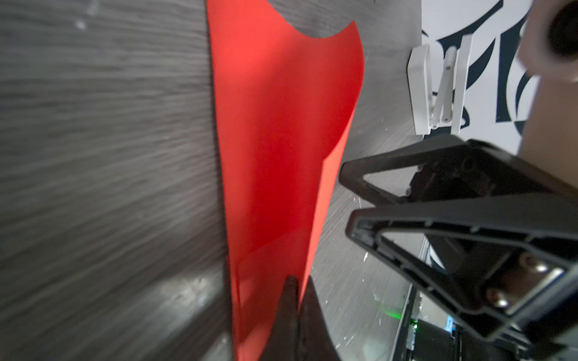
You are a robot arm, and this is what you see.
The distance between the camera and the surface at 153,168 comes out to 6.4 cm.
Looking through the camera, the surface at 144,13 is about 6.0 cm away.
Along the camera's viewing axis, the surface at 374,216 is 9.1 cm out.
The Euclidean distance from the surface at 261,281 to the surface at 259,79 measures 8.3 cm.
Between the surface at 148,172 and the surface at 261,281, the more distant from the lens is the surface at 261,281.
Seen from the camera, the surface at 259,79 lies at a depth of 8.5 cm.
